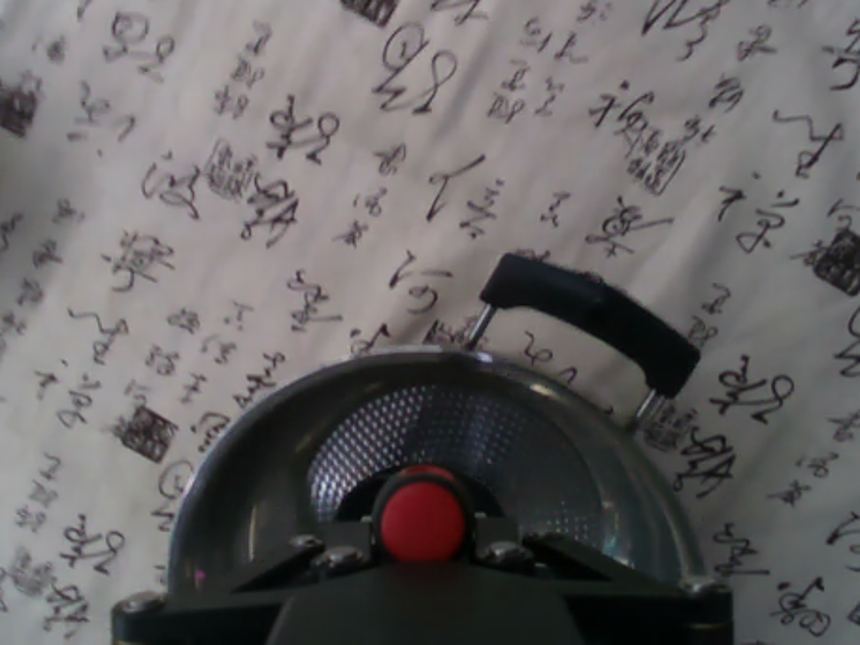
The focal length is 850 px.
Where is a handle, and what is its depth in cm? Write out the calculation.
Location: (534, 285)
Opposite edges: (494, 272), (692, 368)
Span in pixels = sqrt((692 - 494)^2 + (368 - 272)^2) = 220 px
Real span: about 10.2 cm
Distance = focal length * real span / span in pixels = 850 * 10.2 / 220 = 39.4 cm
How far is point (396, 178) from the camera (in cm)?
50.0
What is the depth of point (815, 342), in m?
0.49
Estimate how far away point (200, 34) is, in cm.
49.9
